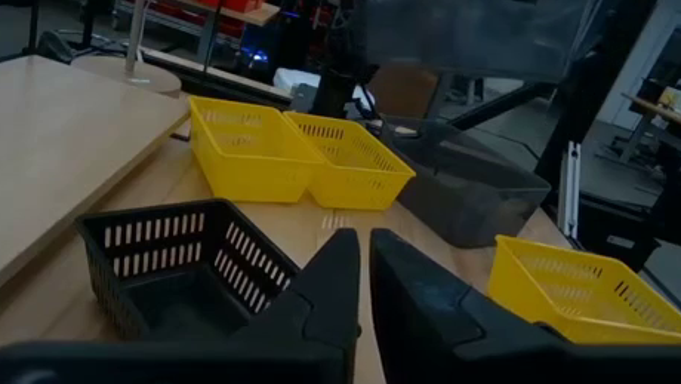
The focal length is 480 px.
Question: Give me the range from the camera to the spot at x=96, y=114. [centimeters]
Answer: That's 47.8 centimeters.

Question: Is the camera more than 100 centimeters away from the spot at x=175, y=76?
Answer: Nope

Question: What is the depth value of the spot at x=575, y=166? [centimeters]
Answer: Looks like 73.6 centimeters.

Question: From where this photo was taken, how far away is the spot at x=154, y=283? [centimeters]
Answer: 35.9 centimeters, roughly.

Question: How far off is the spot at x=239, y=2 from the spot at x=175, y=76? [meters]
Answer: Close to 1.465 meters.

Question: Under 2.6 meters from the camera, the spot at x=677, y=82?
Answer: Nope

